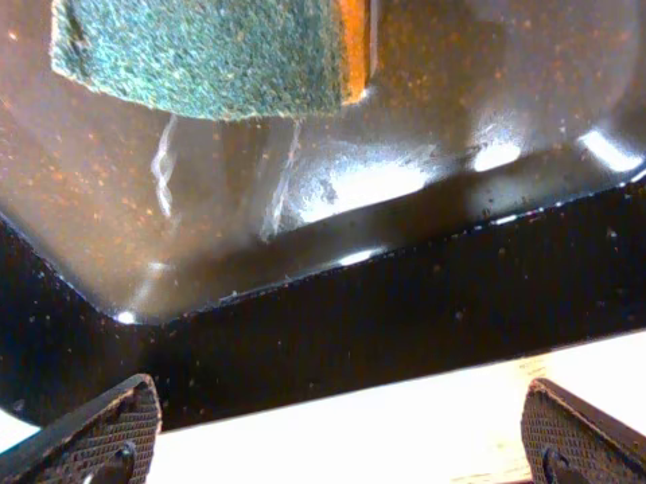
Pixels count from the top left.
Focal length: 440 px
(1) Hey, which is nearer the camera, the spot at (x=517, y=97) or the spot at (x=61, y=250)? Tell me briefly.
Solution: The spot at (x=517, y=97) is in front.
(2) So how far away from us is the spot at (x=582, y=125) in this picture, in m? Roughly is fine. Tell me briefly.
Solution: It's about 0.10 m away.
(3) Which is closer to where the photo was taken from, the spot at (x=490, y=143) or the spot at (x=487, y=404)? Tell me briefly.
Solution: Closer: the spot at (x=490, y=143)
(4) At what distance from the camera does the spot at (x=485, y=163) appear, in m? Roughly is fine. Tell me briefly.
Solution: That's 0.11 m.
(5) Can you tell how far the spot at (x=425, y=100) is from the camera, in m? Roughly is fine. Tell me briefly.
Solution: The depth is 0.10 m.
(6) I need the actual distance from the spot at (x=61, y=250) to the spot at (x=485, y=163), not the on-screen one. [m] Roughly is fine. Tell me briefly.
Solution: The distance is about 0.13 m.
